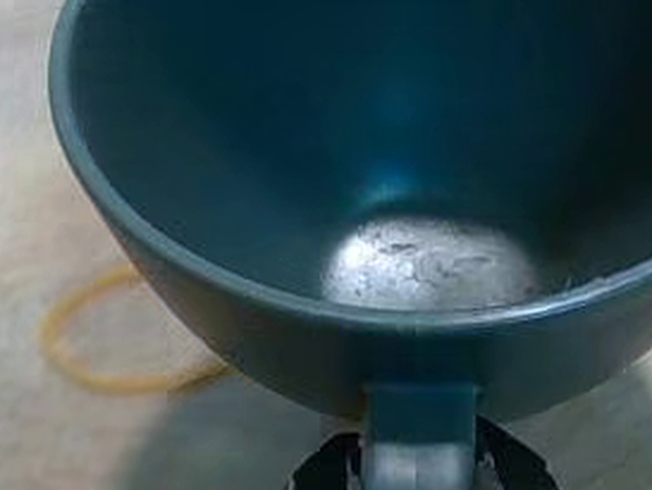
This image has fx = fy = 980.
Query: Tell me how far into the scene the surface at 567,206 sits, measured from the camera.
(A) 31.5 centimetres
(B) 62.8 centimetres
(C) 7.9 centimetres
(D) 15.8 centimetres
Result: D
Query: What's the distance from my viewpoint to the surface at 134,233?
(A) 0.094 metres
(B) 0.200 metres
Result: A
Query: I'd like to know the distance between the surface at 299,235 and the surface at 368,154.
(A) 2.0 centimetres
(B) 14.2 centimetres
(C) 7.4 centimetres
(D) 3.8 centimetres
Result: A
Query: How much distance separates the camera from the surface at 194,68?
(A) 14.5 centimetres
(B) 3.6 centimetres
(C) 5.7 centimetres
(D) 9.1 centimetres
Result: A
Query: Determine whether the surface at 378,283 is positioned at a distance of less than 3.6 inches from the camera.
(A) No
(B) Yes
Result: A
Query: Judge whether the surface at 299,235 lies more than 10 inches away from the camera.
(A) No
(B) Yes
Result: A
